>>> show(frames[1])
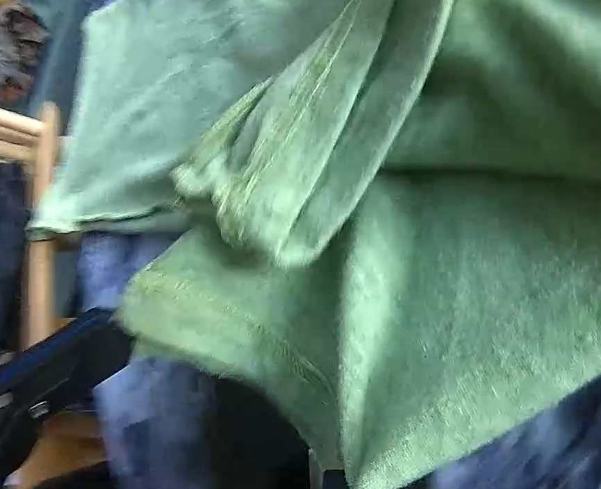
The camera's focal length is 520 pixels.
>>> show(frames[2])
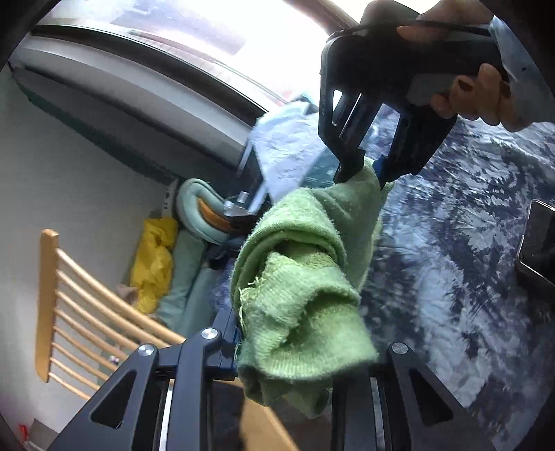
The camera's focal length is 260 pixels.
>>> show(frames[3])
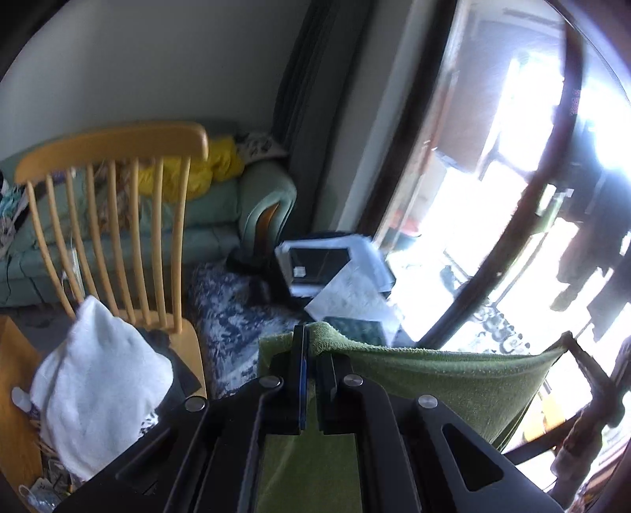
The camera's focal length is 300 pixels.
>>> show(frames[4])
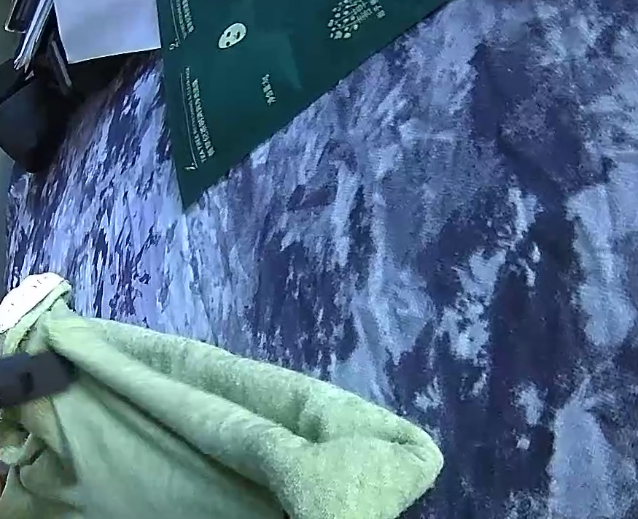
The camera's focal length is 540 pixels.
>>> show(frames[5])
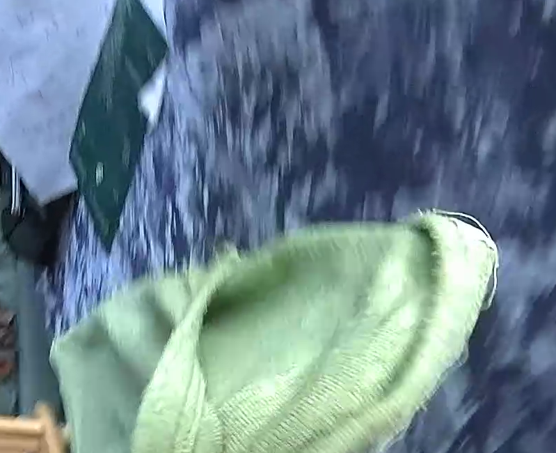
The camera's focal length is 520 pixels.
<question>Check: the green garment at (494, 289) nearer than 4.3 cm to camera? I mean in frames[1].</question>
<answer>No.</answer>
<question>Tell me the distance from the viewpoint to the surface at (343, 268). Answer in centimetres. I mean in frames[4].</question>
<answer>Around 14.1 cm.</answer>
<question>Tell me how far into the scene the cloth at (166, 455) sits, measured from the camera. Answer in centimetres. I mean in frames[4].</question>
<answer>Around 13.2 cm.</answer>
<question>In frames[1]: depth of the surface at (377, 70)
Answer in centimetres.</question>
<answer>Around 10.8 cm.</answer>
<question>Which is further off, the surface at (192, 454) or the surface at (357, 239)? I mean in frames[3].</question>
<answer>The surface at (357, 239).</answer>
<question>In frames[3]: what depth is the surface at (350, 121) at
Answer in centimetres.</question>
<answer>Around 74.2 cm.</answer>
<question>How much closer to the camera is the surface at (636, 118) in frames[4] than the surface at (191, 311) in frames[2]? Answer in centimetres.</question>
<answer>74.1 cm.</answer>
